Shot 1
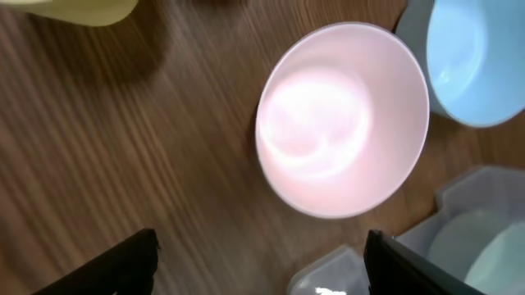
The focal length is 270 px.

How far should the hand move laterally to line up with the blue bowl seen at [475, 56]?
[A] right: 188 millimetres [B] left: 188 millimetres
[A] right: 188 millimetres
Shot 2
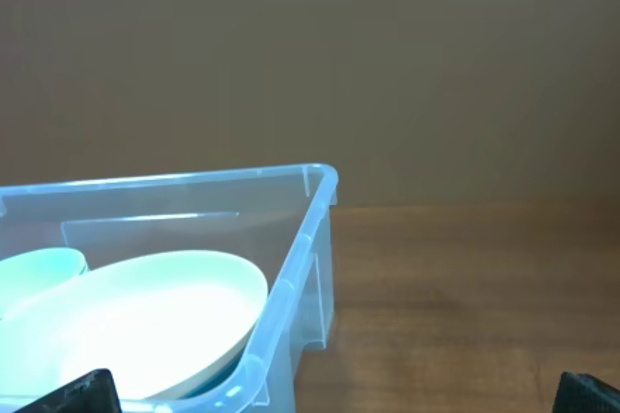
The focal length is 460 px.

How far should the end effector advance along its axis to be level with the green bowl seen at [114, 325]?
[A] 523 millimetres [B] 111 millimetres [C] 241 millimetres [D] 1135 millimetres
[C] 241 millimetres
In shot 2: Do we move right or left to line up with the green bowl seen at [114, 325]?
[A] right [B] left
[B] left
